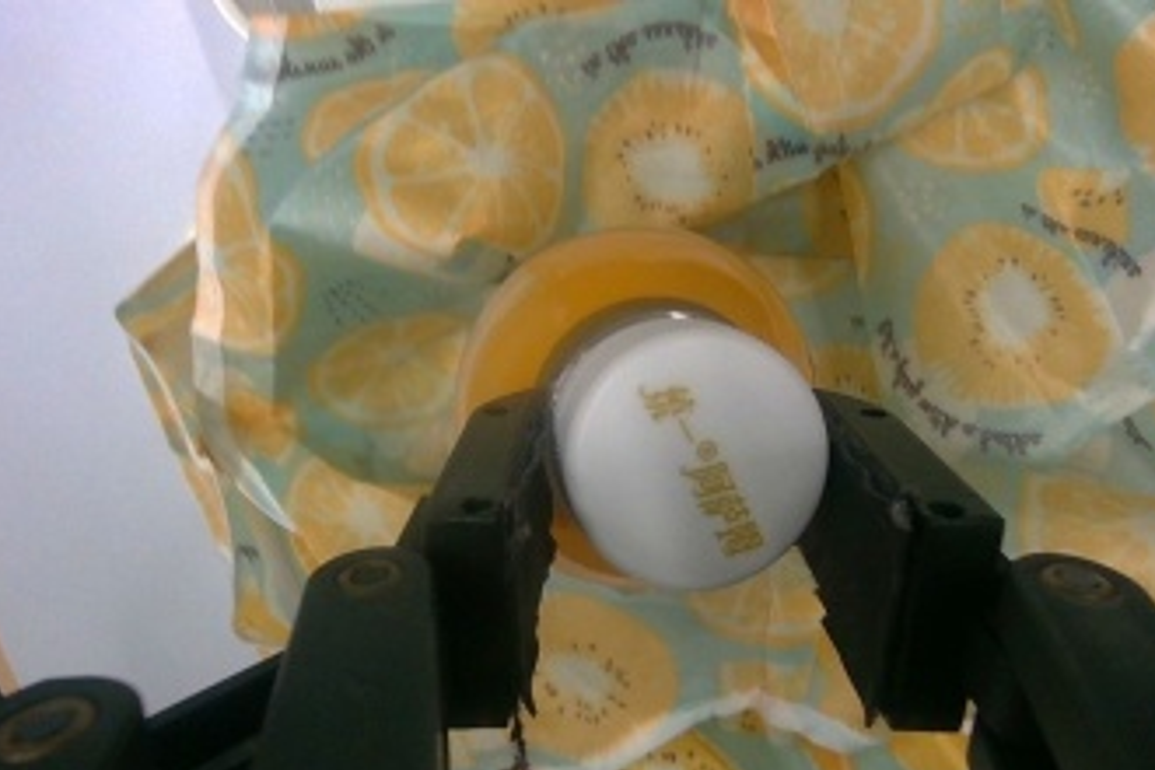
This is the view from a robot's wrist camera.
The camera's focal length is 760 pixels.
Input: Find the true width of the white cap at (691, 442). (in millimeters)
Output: roughly 31 mm
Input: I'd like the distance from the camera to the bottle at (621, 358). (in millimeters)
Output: roughly 88 mm
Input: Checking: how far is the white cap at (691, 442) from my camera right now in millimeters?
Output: roughly 88 mm
